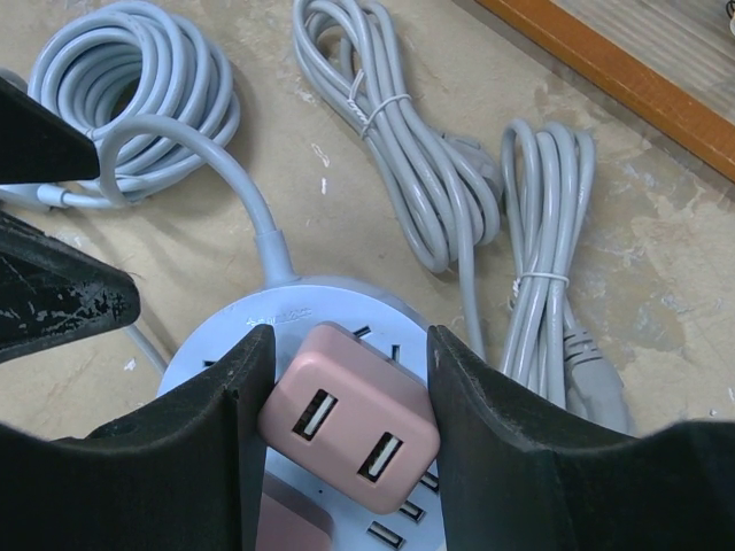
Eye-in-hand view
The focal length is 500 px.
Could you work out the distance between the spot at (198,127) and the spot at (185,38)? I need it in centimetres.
about 4.9 cm
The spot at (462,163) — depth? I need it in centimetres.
about 23.8 cm
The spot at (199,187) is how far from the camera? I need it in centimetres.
about 29.5 cm
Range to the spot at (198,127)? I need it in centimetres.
about 26.5 cm
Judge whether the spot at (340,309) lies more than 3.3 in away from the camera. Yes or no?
yes
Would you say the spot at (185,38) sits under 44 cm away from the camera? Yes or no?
yes
